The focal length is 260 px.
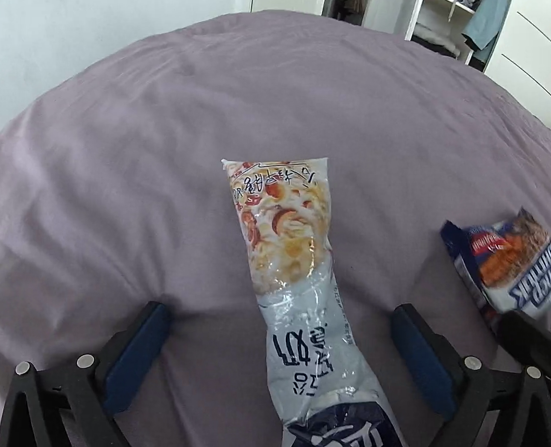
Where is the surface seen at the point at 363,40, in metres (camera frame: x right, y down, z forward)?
(0.147, -0.312, 0.348)

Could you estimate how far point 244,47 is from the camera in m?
0.226

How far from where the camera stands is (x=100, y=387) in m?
0.049

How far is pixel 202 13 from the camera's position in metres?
1.098

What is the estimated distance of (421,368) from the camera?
0.230ft

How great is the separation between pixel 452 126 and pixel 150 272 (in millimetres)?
241

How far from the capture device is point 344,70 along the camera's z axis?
0.202 m

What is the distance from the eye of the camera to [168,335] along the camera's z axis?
0.302 ft

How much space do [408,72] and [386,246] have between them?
0.814 ft

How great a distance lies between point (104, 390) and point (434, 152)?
0.213m

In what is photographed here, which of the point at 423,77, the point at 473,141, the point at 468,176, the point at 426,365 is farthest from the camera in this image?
the point at 423,77

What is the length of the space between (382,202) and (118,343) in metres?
0.131

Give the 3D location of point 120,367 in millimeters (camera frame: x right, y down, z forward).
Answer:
(-46, 42, 59)

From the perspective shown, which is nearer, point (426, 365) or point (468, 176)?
point (426, 365)

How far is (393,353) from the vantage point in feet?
0.296

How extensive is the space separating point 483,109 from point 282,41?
267 mm

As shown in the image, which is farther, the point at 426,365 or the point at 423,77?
the point at 423,77

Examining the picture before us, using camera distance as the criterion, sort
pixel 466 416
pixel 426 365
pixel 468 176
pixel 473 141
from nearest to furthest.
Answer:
pixel 466 416
pixel 426 365
pixel 468 176
pixel 473 141

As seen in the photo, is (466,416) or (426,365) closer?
(466,416)

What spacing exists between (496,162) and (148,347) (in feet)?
0.885

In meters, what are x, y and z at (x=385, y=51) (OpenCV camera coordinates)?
(0.163, -0.259, 0.306)

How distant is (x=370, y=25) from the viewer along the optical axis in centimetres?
126.3

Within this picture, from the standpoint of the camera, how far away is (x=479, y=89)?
0.339m
